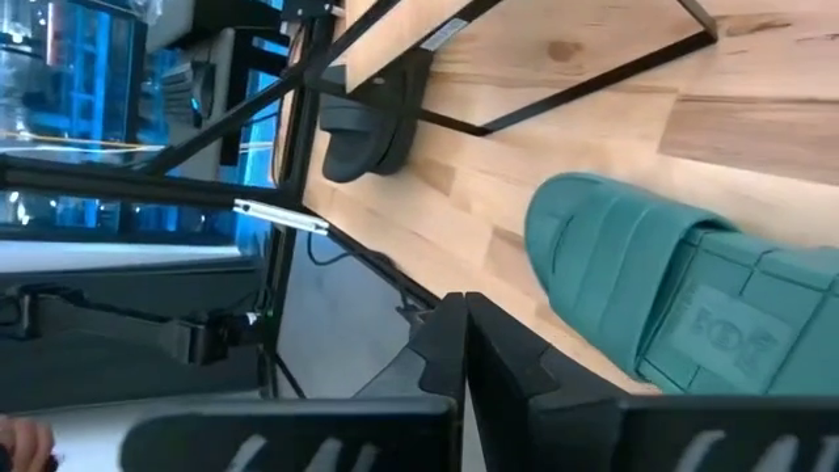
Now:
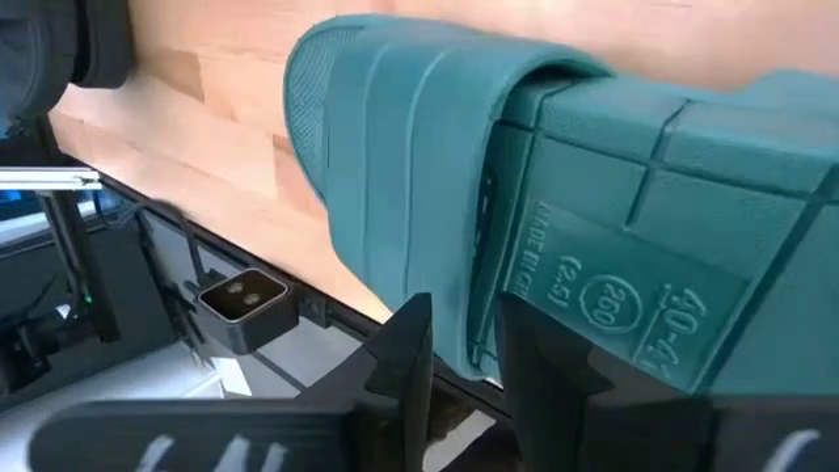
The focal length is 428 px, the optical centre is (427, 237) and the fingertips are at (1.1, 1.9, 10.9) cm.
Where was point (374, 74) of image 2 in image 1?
[609, 209]
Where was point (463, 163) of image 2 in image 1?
[659, 255]
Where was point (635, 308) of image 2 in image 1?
[739, 336]
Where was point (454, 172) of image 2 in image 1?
[653, 258]
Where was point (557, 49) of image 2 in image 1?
[713, 214]
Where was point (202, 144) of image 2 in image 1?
[434, 222]
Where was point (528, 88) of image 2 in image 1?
[696, 228]
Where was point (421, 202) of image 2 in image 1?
[629, 269]
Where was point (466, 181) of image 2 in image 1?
[659, 264]
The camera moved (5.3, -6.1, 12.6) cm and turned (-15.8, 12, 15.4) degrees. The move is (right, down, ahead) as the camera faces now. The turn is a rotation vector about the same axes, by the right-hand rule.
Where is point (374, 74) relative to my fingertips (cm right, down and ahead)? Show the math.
Same point in image 1: (609, 209)
Lens distortion: small
Without the rotation = (609, 209) rotated by (15.8, -12, -15.4) degrees = (490, 55)
Disparity in x = 490 − 374 = 116 px
Pixels from centre = 490 − 427 = 63 px
Depth = (focal length × move right − pixels from centre × move ahead) ÷ disparity = (428 × 5.3 − 63 × 12.6) ÷ 116 = (2268.4 − 793.8) ÷ 116 = 1474.6 ÷ 116 = 12.7 cm
Right of the camera = (x − centre x) × depth ÷ focal length = (374 − 427) × 12.7 ÷ 428 = -1.6 cm
Down from the camera = (y − centre y) × depth ÷ focal length = (74 − 237) × 12.7 ÷ 428 = -4.8 cm
Offset = (right, down, depth) − fingertips = (-1.6, -4.8, 12.7) − (1.1, 1.9, 10.9) = (-2.7, -6.7, 1.8) cm
If I closed now, would that point be between the fingertips? no
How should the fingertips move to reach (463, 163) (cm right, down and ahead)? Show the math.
Same point in image 1: (659, 255)
Lens distortion: small
Without the rotation = (659, 255) rotated by (15.8, -12, -15.4) degrees = (542, 91)
Disparity in x = 542 − 463 = 79 px
Pixels from centre = 542 − 427 = 115 px
Depth = (focal length × move right − pixels from centre × move ahead) ÷ disparity = (428 × 5.3 − 115 × 12.6) ÷ 79 = (2268.4 − 1449) ÷ 79 = 819.4 ÷ 79 = 10.4 cm
Right of the camera = (x − centre x) × depth ÷ focal length = (463 − 427) × 10.4 ÷ 428 = 0.9 cm
Down from the camera = (y − centre y) × depth ÷ focal length = (163 − 237) × 10.4 ÷ 428 = -1.8 cm
Offset = (right, down, depth) − fingertips = (0.9, -1.8, 10.4) − (1.1, 1.9, 10.9) = (-0.2, -3.7, -0.5) cm
If I closed now, would that point be between the fingertips? no
